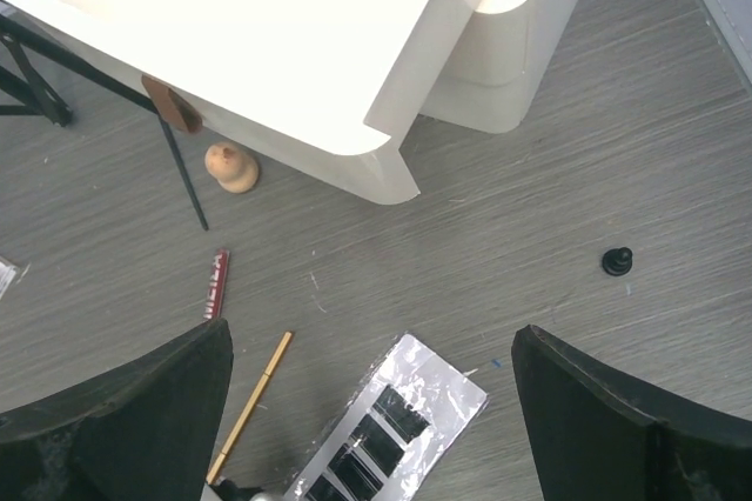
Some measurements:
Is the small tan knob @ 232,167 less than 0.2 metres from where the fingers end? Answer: No
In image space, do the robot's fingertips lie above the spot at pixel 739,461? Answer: Yes
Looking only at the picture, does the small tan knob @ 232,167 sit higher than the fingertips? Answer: Yes
